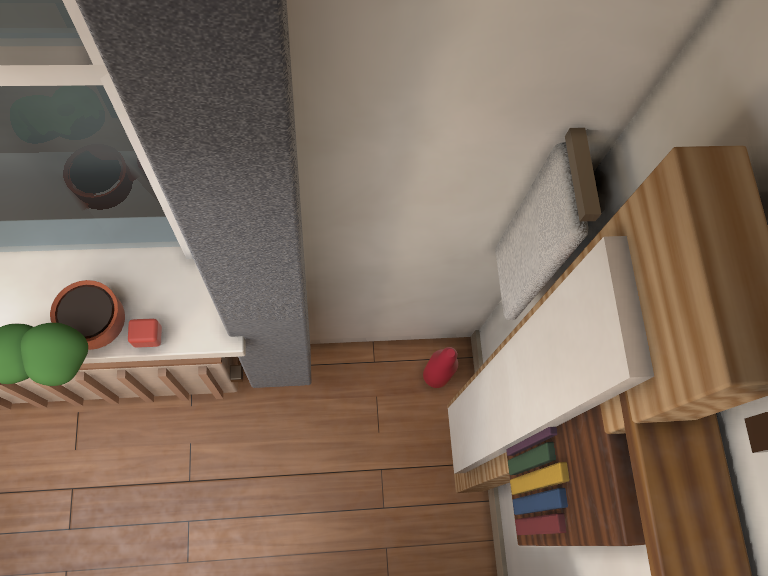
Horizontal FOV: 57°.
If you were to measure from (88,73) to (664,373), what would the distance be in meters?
0.967

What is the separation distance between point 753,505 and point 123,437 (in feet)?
6.796

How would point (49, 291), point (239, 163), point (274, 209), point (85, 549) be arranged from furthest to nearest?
point (85, 549), point (49, 291), point (274, 209), point (239, 163)

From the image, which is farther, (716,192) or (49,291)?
(49,291)

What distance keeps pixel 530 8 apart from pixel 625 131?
16.69 inches

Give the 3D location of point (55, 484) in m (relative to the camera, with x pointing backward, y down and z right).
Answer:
(-2.415, 0.666, -1.113)

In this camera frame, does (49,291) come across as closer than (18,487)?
Yes

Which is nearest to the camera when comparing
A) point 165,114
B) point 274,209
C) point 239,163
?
point 165,114

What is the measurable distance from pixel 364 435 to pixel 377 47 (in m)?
1.719

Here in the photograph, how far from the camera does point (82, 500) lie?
2.405 meters

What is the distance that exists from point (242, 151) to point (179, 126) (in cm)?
9.5

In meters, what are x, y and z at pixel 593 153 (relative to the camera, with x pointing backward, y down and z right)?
(-1.439, -0.272, 0.423)

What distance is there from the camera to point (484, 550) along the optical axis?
8.045ft

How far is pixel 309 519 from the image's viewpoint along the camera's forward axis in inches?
96.11

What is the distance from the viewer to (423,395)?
2619mm

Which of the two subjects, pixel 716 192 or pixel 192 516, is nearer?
pixel 716 192

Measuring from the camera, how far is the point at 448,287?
2.155 m

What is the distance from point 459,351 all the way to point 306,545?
0.880 meters

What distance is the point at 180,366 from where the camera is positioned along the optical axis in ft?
6.936

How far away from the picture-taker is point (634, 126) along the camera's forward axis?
1.316m

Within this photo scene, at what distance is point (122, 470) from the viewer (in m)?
2.447

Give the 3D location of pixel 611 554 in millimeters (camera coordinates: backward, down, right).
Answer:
(-1495, 559, 477)

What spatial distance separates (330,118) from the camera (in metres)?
1.257
